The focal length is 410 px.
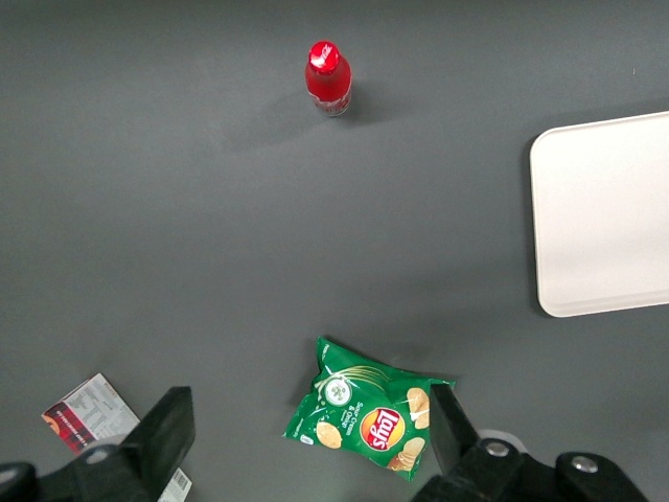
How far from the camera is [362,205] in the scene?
22.21 inches

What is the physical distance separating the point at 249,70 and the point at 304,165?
0.469 feet

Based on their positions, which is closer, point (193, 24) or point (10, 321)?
point (193, 24)

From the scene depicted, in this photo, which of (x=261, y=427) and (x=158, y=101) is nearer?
(x=158, y=101)

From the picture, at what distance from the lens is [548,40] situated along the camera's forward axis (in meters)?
0.519

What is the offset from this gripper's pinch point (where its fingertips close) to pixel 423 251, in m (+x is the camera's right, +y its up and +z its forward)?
(0.135, 0.059, 0.411)

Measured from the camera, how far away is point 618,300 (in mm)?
583

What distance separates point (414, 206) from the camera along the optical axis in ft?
1.846

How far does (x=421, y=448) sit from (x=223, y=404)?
309 millimetres

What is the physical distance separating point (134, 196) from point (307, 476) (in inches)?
20.12

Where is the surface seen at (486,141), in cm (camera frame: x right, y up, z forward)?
(20.1, 15.5, 54.5)

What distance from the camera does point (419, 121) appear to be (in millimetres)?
541

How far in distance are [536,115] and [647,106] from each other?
0.144 meters

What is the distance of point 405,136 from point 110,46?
408 millimetres

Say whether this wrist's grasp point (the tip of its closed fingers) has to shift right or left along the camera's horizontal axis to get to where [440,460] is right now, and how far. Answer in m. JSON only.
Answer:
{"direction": "right", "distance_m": 0.046}

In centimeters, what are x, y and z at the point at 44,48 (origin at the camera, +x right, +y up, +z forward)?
(-38.8, 27.5, 53.5)

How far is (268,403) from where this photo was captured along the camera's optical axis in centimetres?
63.3

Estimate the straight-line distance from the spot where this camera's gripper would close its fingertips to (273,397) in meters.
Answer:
0.504

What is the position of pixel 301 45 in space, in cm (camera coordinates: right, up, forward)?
(-4.7, 27.6, 52.7)

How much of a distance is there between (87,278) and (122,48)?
0.327 meters

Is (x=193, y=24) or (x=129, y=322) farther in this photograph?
(x=129, y=322)

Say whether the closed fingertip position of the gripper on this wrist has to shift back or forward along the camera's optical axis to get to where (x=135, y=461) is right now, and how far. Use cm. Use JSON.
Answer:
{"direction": "back", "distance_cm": 5.2}

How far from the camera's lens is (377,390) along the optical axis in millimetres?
554

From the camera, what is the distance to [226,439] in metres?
0.649

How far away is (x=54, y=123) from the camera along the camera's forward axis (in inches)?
21.77
